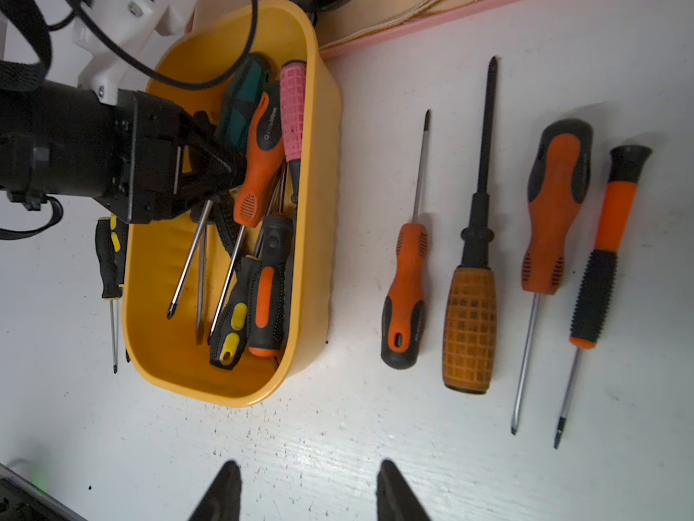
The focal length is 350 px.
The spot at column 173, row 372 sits 24.6 cm from the camera.
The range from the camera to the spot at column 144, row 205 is 18.6 cm.
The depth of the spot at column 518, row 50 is 23.0 cm.
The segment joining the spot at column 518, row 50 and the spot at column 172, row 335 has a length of 30.8 cm.
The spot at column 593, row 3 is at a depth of 21.8 cm.
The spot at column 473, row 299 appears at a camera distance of 20.0 cm.
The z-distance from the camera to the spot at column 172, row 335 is 27.9 cm.
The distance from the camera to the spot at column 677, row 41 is 20.2 cm.
